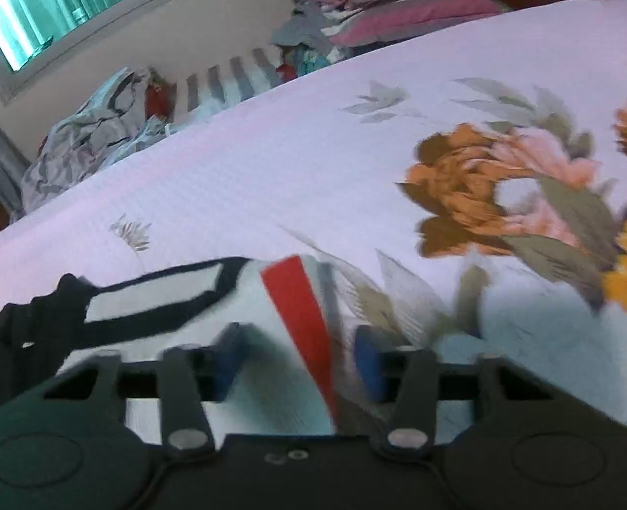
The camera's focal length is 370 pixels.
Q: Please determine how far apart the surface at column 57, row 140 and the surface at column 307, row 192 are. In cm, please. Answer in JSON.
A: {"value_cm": 118.3}
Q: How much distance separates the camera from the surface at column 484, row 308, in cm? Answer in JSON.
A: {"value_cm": 15.6}
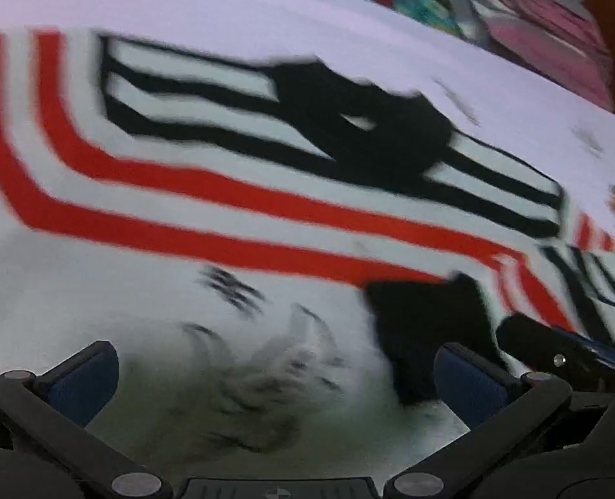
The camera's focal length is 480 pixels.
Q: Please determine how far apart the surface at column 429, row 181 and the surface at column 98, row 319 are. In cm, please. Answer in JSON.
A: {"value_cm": 23.3}
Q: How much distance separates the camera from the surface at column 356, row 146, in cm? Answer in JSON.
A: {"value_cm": 31.3}
